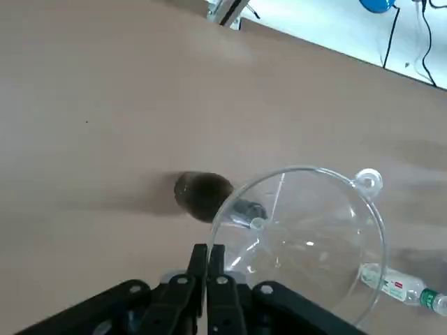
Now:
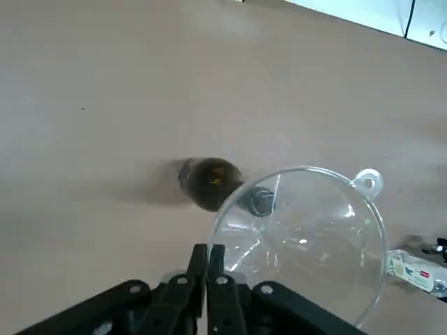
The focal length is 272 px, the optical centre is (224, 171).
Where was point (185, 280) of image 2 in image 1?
on the gripper
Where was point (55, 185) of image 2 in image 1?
[57, 193]
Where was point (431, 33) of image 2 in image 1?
[406, 64]
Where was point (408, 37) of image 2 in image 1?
[387, 67]
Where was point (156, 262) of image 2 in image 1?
[149, 269]
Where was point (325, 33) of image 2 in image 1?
[312, 61]
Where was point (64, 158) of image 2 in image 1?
[67, 168]
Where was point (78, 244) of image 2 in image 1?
[76, 251]
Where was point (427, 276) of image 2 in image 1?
[401, 286]
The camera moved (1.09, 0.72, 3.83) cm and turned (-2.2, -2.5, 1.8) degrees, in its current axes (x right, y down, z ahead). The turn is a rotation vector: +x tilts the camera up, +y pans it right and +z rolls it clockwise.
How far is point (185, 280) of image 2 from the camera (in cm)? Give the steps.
Match in image 1: it moves with the camera, so can't triangulate
Depth by eye ≈ 10.9 cm
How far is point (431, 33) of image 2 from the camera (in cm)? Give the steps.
Match in image 1: (406, 64)
Lens distortion: small
Without the rotation = (406, 64) rotated by (2.2, 2.5, -1.8) degrees = (423, 42)
Disparity in y = 42 − 33 = 9 px, too small to triangulate
Depth by eye ≈ 70.4 cm
